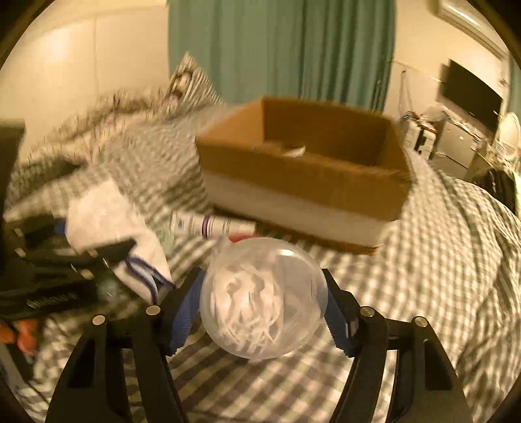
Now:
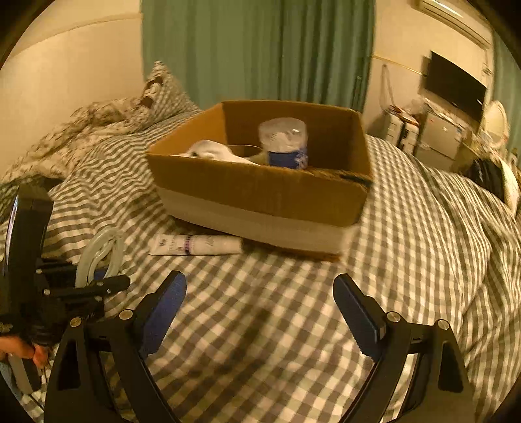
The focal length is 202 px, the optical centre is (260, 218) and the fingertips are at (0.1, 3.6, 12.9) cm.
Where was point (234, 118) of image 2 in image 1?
[273, 114]
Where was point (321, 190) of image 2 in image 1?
[369, 187]
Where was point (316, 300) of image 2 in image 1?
[358, 290]
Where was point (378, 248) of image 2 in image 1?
[406, 246]
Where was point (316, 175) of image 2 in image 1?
[369, 173]
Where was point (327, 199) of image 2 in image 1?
[375, 196]
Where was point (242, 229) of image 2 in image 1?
[290, 219]
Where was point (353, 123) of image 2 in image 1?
[386, 128]
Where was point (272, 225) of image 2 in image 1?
[321, 217]
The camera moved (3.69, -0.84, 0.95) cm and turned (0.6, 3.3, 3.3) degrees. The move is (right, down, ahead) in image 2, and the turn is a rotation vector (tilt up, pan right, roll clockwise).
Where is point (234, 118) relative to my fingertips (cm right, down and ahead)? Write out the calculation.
In image 1: (273, 114)
Lens distortion: too large to triangulate
Depth ≈ 30.2 cm
Right of the camera ≈ -4.3 cm
Down from the camera ≈ -16.6 cm
From the fingertips = (right, down, depth) - fingertips = (-4.3, -16.6, 30.2) - (0.1, 3.6, 12.9) = (-4.4, -20.2, 17.3) cm
Between the fingers? no
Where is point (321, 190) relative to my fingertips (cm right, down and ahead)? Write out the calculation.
In image 1: (369, 187)
Lens distortion: too large to triangulate
Depth ≈ 13.7 cm
Right of the camera ≈ 4.3 cm
Down from the camera ≈ -2.0 cm
From the fingertips = (right, down, depth) - fingertips = (4.3, -2.0, 13.7) - (0.1, 3.6, 12.9) = (4.2, -5.6, 0.8) cm
Between the fingers? no
